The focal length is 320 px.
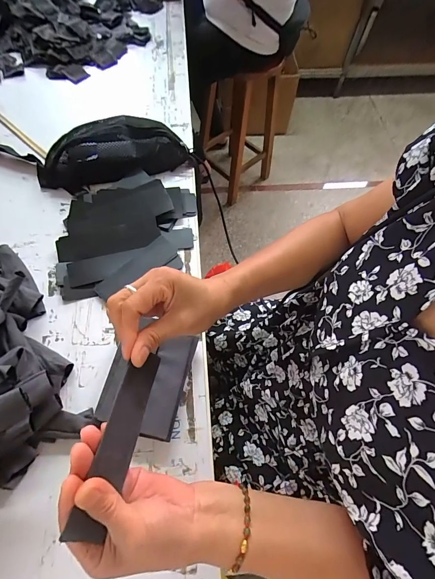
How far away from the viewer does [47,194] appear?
63.6cm

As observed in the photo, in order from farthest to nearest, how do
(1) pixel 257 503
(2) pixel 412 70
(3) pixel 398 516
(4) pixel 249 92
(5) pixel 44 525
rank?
(2) pixel 412 70
(4) pixel 249 92
(5) pixel 44 525
(1) pixel 257 503
(3) pixel 398 516

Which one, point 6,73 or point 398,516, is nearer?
point 398,516

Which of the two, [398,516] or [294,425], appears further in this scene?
[294,425]

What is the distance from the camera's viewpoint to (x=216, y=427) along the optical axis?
536 mm

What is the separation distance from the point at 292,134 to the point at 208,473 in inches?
72.69

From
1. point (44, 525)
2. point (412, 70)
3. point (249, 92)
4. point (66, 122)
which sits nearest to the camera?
point (44, 525)

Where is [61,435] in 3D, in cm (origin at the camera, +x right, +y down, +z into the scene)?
(-21.0, 19.6, 42.8)

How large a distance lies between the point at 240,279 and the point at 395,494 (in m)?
0.226

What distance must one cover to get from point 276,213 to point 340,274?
1.328 m

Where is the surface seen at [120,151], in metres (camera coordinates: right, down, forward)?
(-0.194, -0.276, 0.637)

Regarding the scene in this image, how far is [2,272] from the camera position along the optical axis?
0.542 metres

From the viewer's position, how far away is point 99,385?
0.473 metres

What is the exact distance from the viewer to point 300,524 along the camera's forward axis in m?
0.286

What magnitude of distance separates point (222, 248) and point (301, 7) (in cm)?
90.2

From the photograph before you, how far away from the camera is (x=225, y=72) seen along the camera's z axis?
102.9 centimetres

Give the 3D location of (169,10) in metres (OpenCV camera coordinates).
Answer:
(-0.143, -0.834, 0.951)

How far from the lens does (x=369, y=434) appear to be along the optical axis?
0.785 feet

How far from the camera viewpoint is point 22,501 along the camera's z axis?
1.323 ft

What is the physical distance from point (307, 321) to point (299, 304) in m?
0.070

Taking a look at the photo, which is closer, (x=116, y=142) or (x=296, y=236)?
(x=296, y=236)

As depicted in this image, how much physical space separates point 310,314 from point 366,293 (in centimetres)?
15.4

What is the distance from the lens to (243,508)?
11.38 inches
